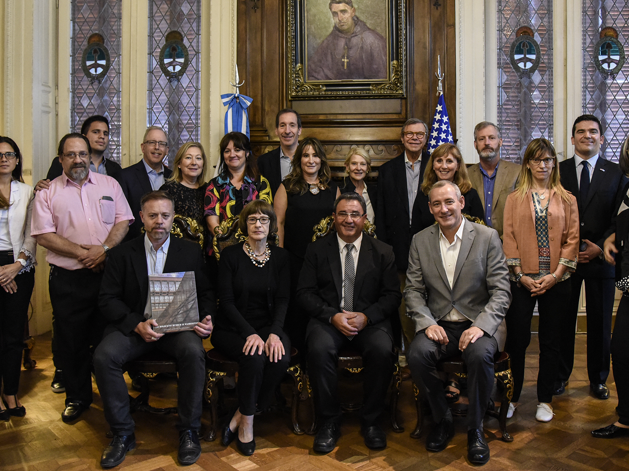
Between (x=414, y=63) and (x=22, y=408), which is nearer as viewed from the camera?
(x=22, y=408)

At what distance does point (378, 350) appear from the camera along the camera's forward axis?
10.1 ft

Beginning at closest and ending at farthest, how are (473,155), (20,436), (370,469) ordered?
1. (370,469)
2. (20,436)
3. (473,155)

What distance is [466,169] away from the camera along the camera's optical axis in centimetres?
372

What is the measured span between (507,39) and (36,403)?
518 cm

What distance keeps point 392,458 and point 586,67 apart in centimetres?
455

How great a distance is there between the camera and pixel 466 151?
5.57 metres

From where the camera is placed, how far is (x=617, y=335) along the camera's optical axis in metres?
3.01

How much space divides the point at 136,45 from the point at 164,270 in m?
3.70

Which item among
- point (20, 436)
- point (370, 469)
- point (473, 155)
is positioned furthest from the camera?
point (473, 155)

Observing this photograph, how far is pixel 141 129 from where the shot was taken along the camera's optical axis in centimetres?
607

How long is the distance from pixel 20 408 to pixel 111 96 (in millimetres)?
3603

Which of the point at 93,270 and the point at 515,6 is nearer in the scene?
the point at 93,270

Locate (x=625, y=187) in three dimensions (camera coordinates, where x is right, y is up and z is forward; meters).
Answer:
(1.90, 0.29, 3.43)

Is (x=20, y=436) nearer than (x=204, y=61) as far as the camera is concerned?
Yes

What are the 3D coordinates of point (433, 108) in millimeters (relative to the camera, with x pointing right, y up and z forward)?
(1163, 1239, 5568)

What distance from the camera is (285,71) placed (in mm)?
5736

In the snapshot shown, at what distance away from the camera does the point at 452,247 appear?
3.20 metres

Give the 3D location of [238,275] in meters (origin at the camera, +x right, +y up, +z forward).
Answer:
(-0.43, -0.23, 3.28)

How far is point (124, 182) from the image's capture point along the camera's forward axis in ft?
13.7

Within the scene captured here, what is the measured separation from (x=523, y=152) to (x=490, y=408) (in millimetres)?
3224

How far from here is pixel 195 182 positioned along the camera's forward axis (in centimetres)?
390

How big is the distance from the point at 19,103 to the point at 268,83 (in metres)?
2.38
